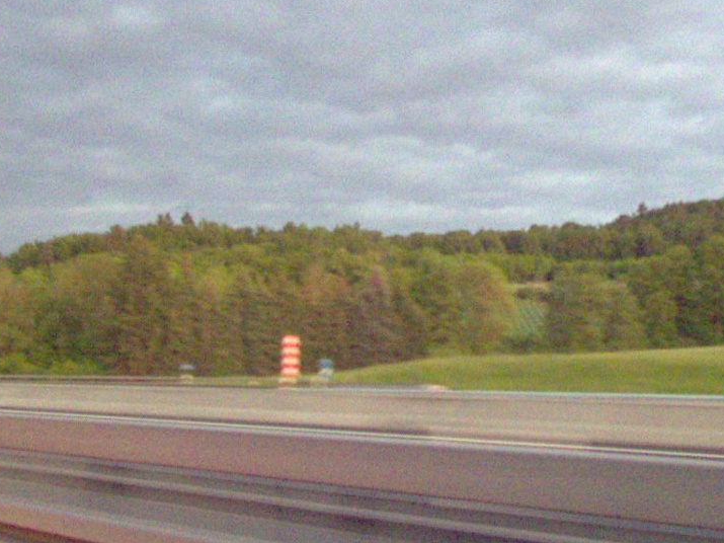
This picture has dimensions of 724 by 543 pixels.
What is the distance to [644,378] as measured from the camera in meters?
65.7

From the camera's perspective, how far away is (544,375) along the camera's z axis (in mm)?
70851

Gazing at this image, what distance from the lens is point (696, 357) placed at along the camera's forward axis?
74550mm

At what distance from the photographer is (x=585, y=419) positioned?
2045 cm

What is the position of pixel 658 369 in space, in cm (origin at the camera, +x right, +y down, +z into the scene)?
(1992, 643, 6657)

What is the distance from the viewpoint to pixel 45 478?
1028 centimetres

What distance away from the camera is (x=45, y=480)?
10274 mm

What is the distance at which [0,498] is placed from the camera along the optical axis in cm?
1339

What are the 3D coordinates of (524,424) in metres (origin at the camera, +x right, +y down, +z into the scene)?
(3.51, 3.24, 21.53)

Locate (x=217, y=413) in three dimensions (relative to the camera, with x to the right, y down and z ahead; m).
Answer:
(-4.10, 3.99, 28.85)

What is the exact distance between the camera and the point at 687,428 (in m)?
18.9

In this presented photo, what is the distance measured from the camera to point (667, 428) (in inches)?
755
